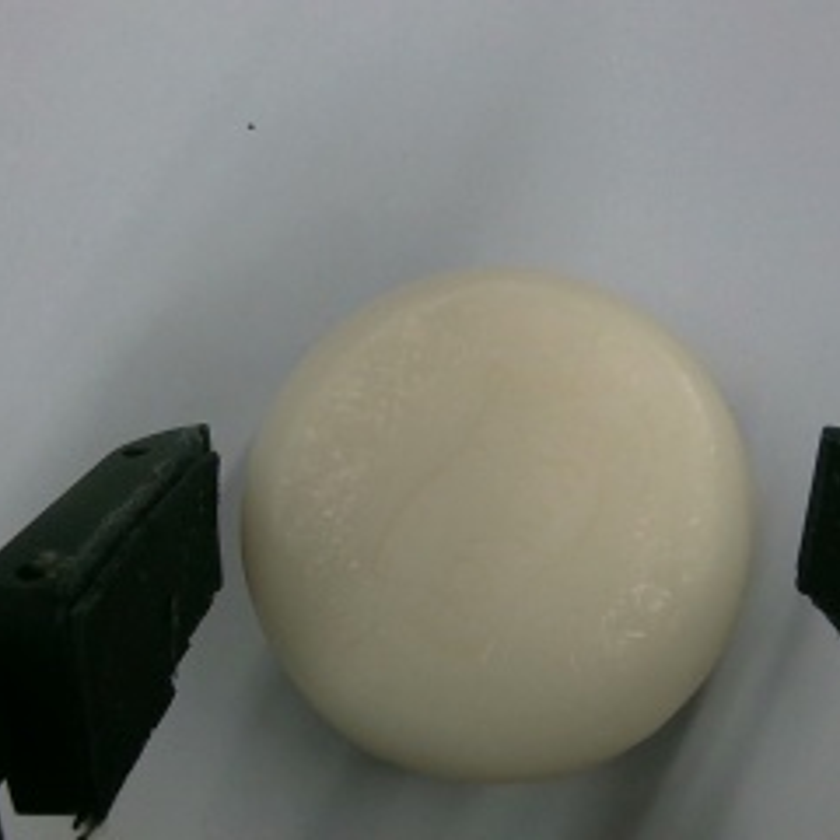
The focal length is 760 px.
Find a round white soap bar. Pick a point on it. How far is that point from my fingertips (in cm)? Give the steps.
Where the fingertips would meet: at (513, 463), depth ≈ 11.2 cm
Round white soap bar: at (498, 491), depth ≈ 9.0 cm
Forward = object depth − fingertip depth = 9.0 − 11.2 = -2.2 cm
Right of the fingertips ≈ -0.4 cm
Down from the fingertips ≈ 0.2 cm
Straight-line distance = √(forward² + right² + down²) = √((-2.2)² + (-0.4)² + 0.2²) = 2.2 cm
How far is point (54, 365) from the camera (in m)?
0.135
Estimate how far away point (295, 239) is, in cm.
13.7
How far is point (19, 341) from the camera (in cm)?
13.7
